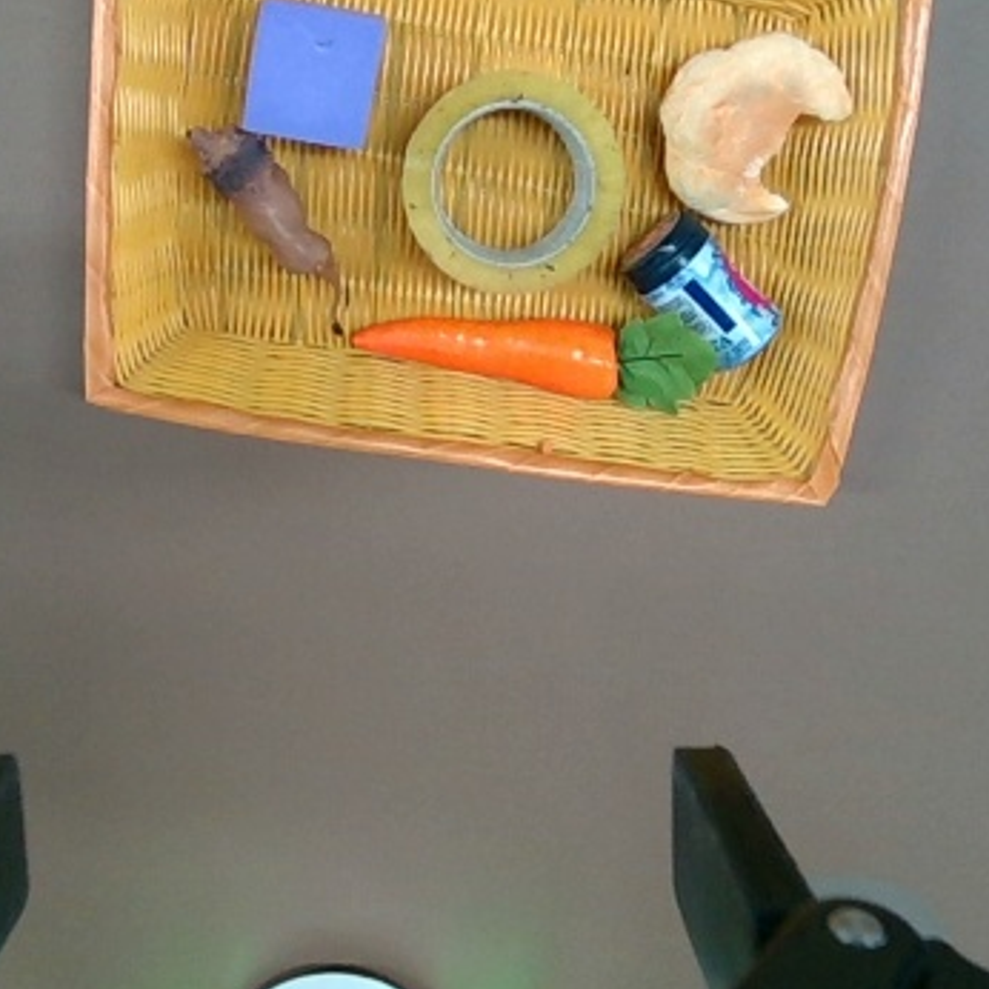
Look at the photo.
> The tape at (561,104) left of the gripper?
nope
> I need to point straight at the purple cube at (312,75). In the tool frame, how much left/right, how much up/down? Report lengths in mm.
The alignment correction needed for the purple cube at (312,75) in gripper coordinates is 38 millimeters left and 154 millimeters up.
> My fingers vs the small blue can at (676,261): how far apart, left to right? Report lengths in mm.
For the small blue can at (676,261): 143 millimeters right.
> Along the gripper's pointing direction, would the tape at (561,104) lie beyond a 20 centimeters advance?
yep
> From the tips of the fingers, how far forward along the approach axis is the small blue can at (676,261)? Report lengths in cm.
I'd say 41.0 centimeters.
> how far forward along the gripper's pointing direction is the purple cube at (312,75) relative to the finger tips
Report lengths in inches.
15.0 inches.
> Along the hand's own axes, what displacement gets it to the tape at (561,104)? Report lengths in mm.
The TCP reaches the tape at (561,104) after a tool-frame translation of 83 millimeters right, 143 millimeters up and 401 millimeters forward.
